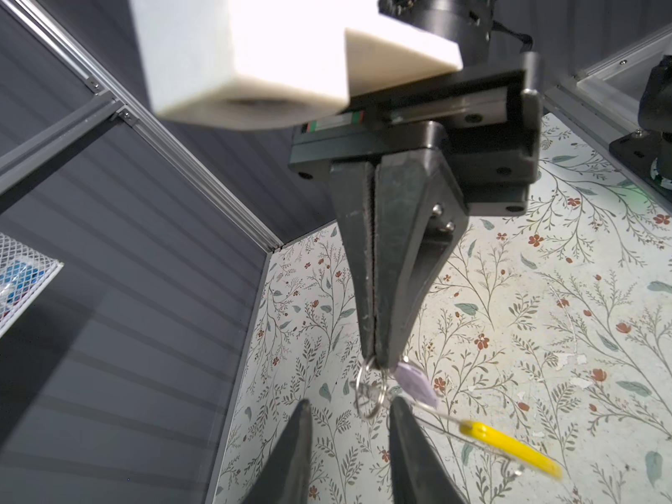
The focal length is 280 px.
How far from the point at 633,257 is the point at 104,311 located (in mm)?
737

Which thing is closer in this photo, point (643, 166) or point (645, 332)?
point (645, 332)

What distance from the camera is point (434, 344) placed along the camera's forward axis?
397mm

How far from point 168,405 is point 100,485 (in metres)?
0.117

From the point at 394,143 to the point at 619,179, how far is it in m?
0.470

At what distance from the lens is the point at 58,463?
0.367m

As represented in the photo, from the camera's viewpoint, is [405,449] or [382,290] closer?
[405,449]

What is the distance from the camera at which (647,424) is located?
0.243 m

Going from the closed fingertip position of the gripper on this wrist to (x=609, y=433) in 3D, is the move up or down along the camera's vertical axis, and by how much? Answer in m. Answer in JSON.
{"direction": "down", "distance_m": 0.109}

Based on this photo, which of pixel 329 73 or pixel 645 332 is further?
pixel 645 332

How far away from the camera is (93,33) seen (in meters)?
0.531

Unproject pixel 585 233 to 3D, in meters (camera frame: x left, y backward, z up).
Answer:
(-0.336, -0.363, 0.024)

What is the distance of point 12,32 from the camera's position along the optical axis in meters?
0.488

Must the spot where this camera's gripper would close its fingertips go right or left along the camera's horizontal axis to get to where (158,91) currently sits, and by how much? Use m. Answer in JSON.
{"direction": "left", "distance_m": 0.039}

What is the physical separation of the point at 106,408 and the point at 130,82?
558mm

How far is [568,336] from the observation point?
0.312 m

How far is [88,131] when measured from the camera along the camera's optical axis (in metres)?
0.520

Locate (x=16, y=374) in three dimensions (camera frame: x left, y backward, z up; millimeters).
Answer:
(390, -365, -140)

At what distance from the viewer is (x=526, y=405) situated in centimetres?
30.0

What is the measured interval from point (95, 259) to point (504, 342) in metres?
0.623

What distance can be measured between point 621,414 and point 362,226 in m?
0.336

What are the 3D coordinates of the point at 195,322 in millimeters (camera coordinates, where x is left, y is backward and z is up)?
(283, -588, -133)

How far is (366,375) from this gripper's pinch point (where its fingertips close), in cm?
3.0

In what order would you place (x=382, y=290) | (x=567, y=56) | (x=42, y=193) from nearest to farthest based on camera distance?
1. (x=382, y=290)
2. (x=42, y=193)
3. (x=567, y=56)

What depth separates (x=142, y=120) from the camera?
2.011 feet

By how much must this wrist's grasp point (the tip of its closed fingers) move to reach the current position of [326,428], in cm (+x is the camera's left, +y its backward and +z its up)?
(1.7, -32.5, -19.3)

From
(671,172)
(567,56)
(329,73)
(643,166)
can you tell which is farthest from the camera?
(567,56)
